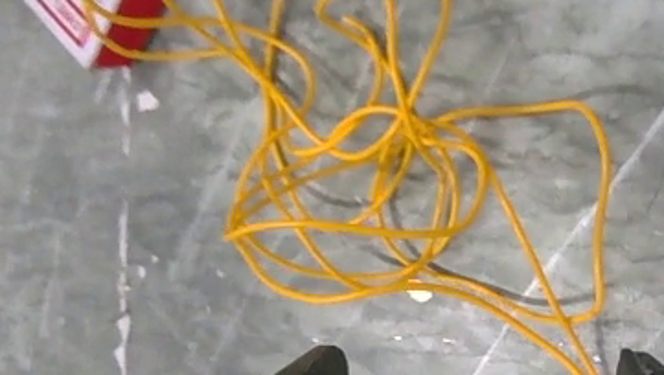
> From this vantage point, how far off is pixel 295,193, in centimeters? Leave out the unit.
24.7
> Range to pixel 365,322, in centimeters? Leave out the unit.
24.7
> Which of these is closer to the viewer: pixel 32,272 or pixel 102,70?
pixel 102,70
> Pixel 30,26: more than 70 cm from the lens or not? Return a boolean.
false
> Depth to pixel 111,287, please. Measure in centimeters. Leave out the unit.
31.0
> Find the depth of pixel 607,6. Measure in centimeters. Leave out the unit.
18.8
